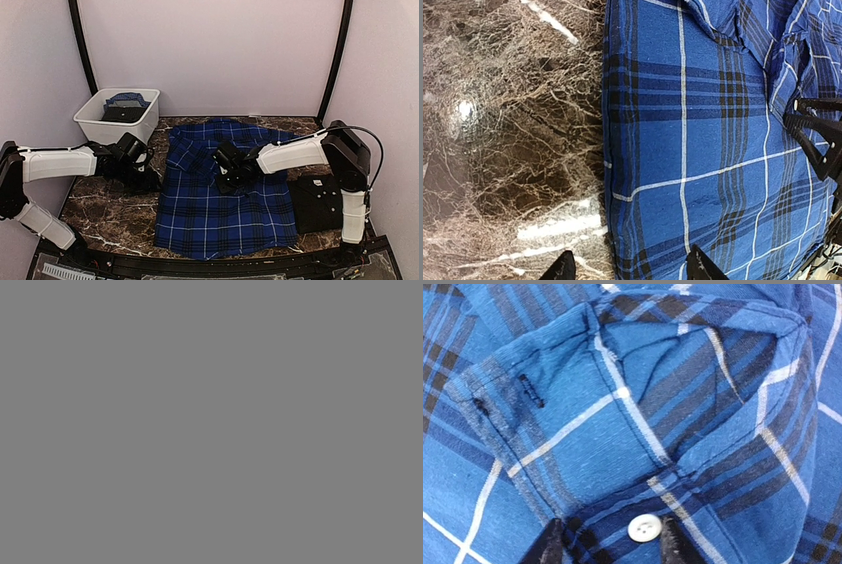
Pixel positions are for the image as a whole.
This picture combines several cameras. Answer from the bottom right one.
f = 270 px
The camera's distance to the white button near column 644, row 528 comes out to nine centimetres.
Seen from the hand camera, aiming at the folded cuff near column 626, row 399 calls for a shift up.
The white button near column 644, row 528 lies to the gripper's right.
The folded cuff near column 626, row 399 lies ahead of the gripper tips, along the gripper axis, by two centimetres.
